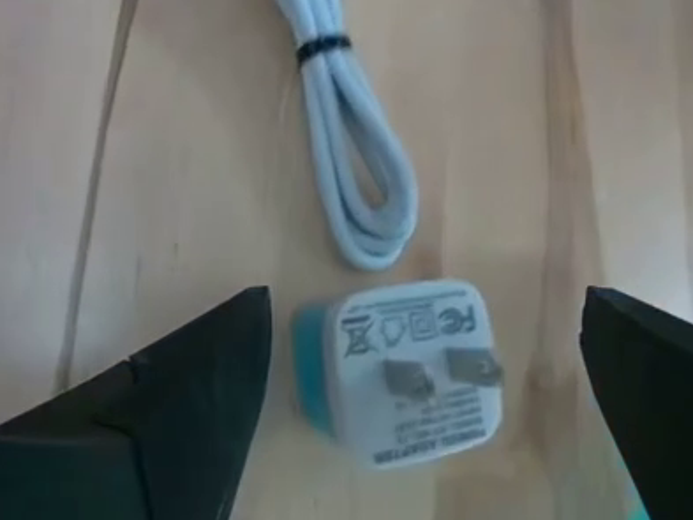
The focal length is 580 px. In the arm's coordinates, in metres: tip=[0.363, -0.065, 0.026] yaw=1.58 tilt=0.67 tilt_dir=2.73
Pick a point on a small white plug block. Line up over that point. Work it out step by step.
Small white plug block: pixel (401, 367)
Spot straight below the gripper: (435, 319)
Gap right in the picture ≈ -0.007 m
Gap up in the picture ≈ -0.009 m
Picture right, in the arm's axes = (cos(yaw), sin(yaw)) = (cos(1.58), sin(1.58)) = (-0.009, 1.000)
Picture up, in the arm's axes = (-sin(yaw), cos(yaw)) = (-1.000, -0.009)
Move = gap right * picture right + gap up * picture up = -0.007 * (-0.009, 1.000) + (-0.009) * (-1.000, -0.009) = (0.009, -0.007) m
New position = tip + move = (0.363, -0.065) + (0.009, -0.007) = (0.372, -0.072) m
Length of the move = sqrt(0.009^2 + (-0.007)^2) = 0.011 m
Already lined up (within 0.02 m)? 0.011 < 0.02, so yes
